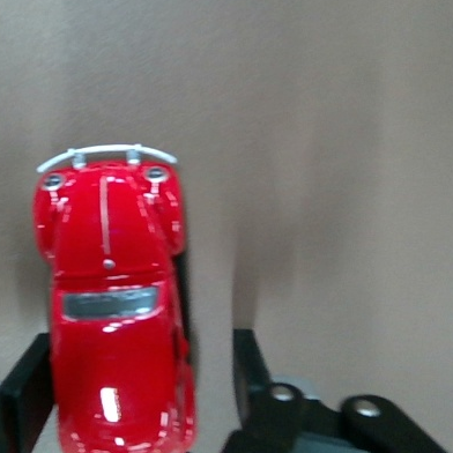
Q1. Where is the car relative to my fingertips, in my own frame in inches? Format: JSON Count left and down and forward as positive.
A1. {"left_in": 0.3, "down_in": -2.1, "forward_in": -1.4}

